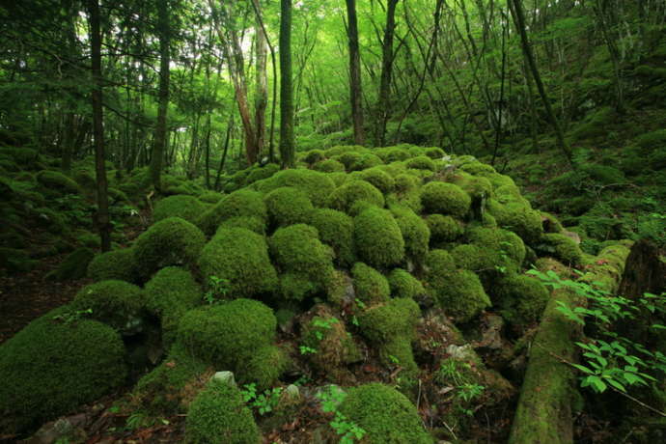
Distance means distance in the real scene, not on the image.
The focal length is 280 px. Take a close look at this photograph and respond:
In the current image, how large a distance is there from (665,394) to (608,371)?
999 millimetres

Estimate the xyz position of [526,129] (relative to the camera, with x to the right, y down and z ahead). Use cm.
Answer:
(777, -370, 1118)

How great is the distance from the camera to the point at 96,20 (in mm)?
4340

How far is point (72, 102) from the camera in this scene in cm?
405

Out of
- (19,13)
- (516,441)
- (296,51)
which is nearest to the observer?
(516,441)

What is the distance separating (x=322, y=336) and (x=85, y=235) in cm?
775

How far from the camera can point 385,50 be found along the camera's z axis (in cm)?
771

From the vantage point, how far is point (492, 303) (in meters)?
3.80

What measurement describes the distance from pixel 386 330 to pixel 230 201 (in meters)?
2.57

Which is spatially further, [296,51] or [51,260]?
[296,51]

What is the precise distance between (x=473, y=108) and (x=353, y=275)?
1327cm

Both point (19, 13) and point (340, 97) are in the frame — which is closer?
point (19, 13)

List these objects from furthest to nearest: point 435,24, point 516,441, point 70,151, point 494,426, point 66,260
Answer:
point 70,151, point 435,24, point 66,260, point 494,426, point 516,441

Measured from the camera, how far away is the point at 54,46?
14.0 ft

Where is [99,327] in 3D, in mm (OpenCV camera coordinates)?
(-2214, 1004, 2646)

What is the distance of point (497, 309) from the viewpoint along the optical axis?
372 centimetres

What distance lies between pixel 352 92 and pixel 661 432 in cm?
821

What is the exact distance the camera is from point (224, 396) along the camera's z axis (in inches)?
79.7

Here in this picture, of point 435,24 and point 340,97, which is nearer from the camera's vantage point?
point 435,24

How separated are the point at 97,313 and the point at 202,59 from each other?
5.49 m

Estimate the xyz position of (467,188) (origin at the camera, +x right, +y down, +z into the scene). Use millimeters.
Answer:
(2411, -596, 4988)

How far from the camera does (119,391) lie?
95.9 inches

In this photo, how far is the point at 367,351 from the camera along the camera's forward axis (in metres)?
2.88
